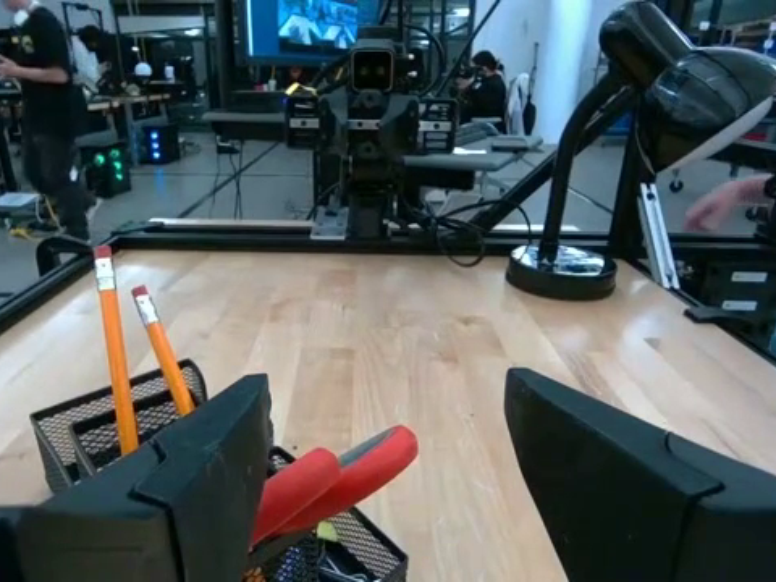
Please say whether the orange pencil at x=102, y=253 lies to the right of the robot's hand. no
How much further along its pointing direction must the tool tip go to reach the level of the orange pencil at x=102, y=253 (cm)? That'd be 13.8cm.
